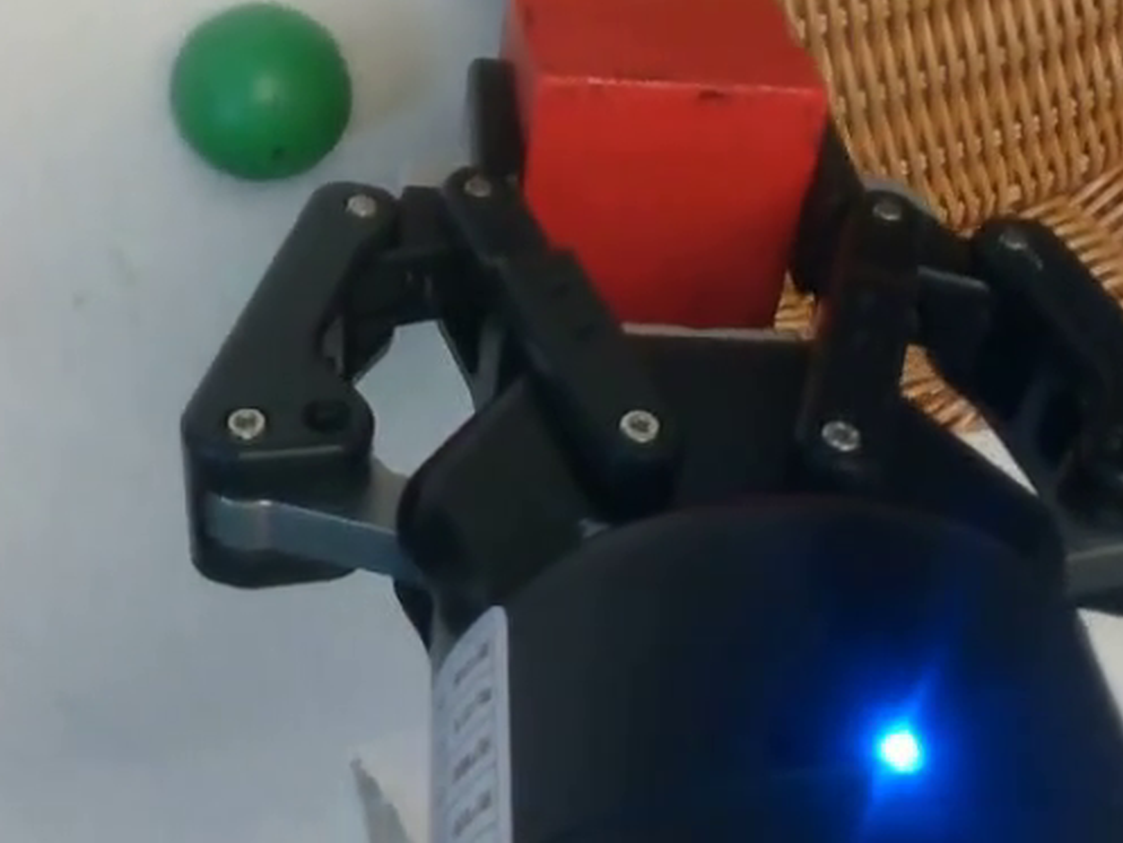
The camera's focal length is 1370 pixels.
How much is the width of the green ball? Answer in a sentence.
I'd say 0.043 metres.
Say the depth of the green ball. Answer in a sentence.
It's 0.322 metres away.
